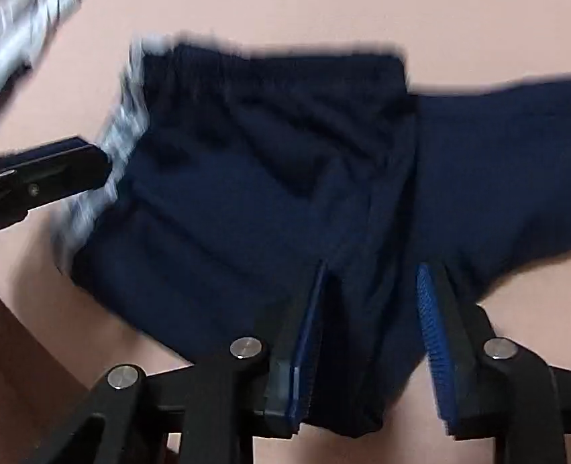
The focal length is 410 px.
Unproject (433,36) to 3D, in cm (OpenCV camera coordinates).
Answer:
(7.2, -9.7, 18.1)

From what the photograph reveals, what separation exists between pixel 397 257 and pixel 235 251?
0.063m

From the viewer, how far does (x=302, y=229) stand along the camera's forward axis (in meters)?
0.158

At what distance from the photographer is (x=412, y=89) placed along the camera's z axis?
174mm

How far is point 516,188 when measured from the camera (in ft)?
0.413

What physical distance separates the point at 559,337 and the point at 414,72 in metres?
0.133

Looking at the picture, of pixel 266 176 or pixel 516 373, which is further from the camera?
pixel 266 176

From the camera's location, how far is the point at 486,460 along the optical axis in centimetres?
11.0

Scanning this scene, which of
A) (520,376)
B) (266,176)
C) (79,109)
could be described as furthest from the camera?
(79,109)

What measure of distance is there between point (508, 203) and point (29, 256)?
29.2 centimetres

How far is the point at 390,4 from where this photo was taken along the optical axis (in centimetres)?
20.2

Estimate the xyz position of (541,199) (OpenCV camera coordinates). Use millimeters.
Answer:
(85, -9, 121)

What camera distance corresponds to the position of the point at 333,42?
207mm

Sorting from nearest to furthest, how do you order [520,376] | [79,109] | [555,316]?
[520,376] < [555,316] < [79,109]

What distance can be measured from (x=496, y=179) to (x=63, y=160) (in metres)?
0.174

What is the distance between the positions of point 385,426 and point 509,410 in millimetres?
77

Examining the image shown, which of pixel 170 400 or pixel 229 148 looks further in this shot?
pixel 229 148

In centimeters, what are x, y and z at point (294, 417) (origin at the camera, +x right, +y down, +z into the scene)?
(0.0, 3.5, 7.3)

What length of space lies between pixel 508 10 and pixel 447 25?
35 mm

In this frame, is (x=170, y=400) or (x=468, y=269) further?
(x=468, y=269)

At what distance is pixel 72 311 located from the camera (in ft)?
0.706

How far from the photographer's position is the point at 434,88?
169mm

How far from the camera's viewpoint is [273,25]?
235 millimetres
